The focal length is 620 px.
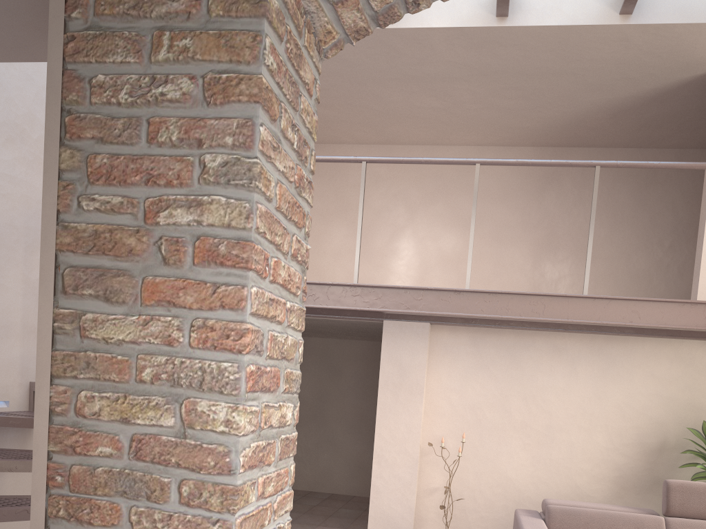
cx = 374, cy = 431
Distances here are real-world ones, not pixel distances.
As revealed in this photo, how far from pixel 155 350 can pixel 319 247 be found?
655cm

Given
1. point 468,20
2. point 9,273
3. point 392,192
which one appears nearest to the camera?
point 9,273

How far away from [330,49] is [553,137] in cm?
602

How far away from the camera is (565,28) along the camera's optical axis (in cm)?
474

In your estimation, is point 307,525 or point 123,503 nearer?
point 123,503

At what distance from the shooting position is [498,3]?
181 inches

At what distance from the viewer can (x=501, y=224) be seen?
7117mm

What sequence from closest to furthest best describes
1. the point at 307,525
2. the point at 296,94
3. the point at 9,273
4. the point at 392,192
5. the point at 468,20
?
the point at 296,94 < the point at 9,273 < the point at 468,20 < the point at 307,525 < the point at 392,192

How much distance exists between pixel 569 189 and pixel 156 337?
678 cm

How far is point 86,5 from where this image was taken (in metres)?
1.23

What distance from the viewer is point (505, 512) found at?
550cm

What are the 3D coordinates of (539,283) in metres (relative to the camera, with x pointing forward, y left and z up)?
(7.09, -1.87, 1.68)

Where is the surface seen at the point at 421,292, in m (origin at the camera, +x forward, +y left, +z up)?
(4.81, -0.36, 1.07)

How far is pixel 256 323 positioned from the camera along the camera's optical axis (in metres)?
1.26

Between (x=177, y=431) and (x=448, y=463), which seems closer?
(x=177, y=431)

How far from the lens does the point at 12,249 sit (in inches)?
145

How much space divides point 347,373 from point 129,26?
6888mm

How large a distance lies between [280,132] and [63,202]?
0.46 meters

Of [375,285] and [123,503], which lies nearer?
[123,503]

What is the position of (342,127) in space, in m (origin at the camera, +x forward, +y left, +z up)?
(6.89, 0.35, 3.35)

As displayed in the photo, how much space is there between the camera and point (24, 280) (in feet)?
12.5

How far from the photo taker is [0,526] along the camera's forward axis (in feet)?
12.4

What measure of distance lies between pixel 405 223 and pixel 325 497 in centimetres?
347
